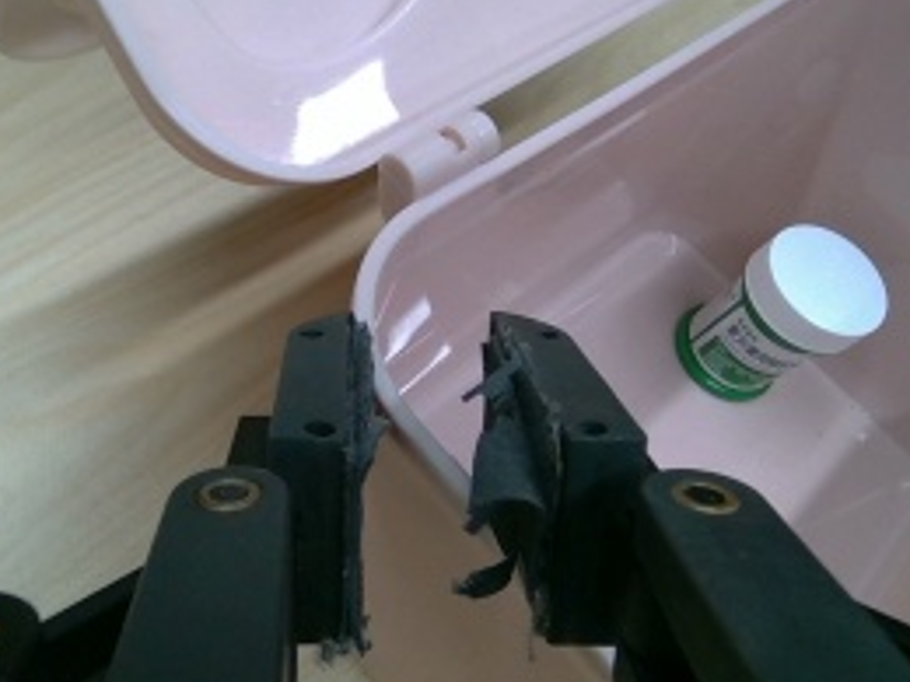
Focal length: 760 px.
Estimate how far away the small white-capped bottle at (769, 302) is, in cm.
23.2
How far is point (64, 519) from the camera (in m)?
0.207
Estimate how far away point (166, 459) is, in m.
0.221
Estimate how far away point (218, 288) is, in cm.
25.1
